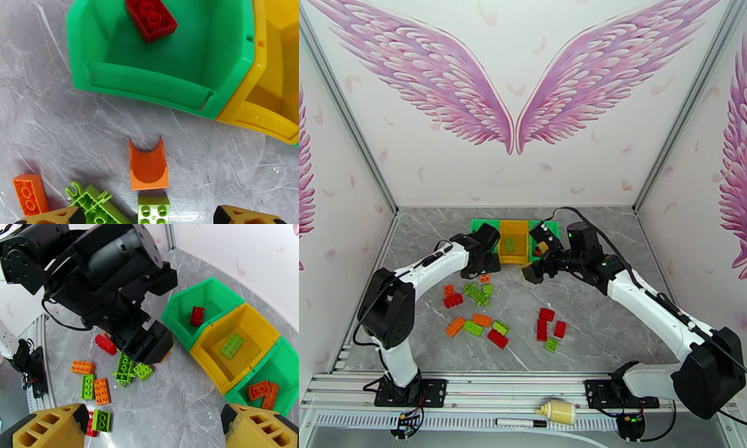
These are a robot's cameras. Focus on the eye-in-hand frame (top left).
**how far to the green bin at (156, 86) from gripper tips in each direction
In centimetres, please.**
0.2 cm right, 5.6 cm up and 6.7 cm forward from the fingertips.

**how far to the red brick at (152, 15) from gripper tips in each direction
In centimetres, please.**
0.0 cm left, 11.7 cm up and 10.8 cm forward from the fingertips.

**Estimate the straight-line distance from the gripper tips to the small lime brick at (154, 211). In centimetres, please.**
Close to 7.2 cm.

